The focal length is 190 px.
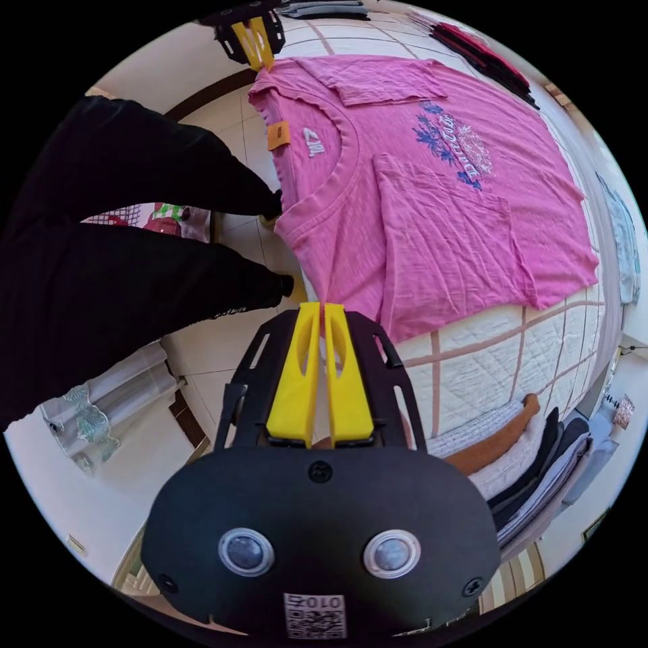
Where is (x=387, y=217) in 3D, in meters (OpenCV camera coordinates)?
(0.074, -0.135, 0.194)

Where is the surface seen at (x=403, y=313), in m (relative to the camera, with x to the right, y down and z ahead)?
(0.096, -0.022, 0.222)

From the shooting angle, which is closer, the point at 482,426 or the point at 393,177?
the point at 393,177

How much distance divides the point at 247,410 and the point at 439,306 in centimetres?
24.5

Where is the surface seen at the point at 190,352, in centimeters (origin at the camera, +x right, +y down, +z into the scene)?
(-81.7, 12.7, 96.7)

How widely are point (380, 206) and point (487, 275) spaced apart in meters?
0.182

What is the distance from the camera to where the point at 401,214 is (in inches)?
7.76

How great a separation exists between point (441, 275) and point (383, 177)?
0.476 ft

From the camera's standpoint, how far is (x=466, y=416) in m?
0.264

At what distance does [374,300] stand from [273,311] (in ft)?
2.491

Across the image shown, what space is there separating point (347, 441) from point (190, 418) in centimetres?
150.2

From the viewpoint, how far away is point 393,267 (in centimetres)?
20.2

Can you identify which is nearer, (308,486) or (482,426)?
(308,486)

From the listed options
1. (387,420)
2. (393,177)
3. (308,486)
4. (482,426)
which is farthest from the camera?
(482,426)

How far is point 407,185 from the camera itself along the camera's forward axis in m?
0.191

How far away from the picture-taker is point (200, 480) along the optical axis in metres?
0.039

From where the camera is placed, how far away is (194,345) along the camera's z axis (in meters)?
0.955

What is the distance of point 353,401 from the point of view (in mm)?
70

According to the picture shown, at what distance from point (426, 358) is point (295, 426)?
0.781ft

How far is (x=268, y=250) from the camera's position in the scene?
0.830 m

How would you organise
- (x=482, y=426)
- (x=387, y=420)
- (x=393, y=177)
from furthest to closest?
1. (x=482, y=426)
2. (x=393, y=177)
3. (x=387, y=420)

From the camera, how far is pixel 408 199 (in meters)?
0.195

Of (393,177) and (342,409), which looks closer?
(342,409)
